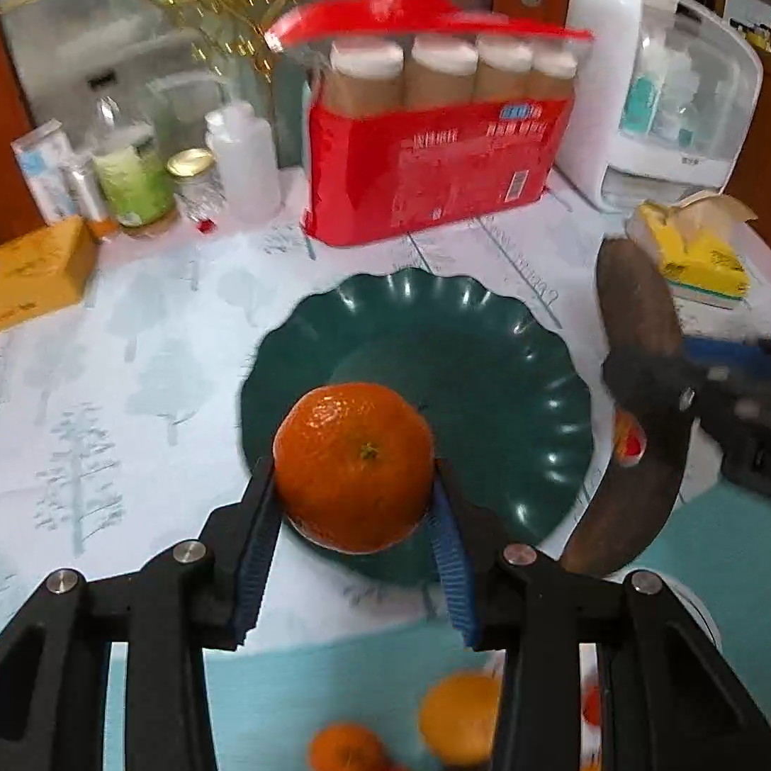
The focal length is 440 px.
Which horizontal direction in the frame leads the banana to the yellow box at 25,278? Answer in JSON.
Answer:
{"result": "left"}
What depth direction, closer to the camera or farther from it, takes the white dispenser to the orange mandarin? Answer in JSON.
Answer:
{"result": "closer"}
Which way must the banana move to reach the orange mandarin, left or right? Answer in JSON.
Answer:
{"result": "left"}
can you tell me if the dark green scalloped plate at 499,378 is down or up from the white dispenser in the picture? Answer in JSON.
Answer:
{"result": "down"}
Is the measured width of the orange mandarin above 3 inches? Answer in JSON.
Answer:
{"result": false}
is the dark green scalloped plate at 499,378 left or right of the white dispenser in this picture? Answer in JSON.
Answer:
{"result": "left"}
